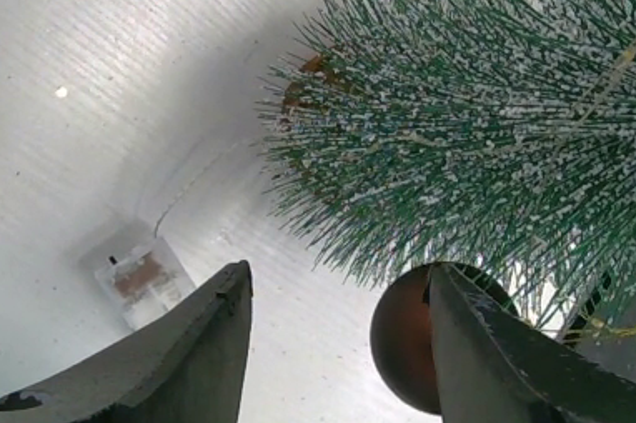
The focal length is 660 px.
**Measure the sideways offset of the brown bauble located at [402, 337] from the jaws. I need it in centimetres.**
Right by 1.8 centimetres

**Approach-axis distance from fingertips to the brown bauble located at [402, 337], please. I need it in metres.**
0.008 metres

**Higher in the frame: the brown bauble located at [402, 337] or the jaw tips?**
The jaw tips

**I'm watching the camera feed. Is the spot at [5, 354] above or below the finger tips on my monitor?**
Below

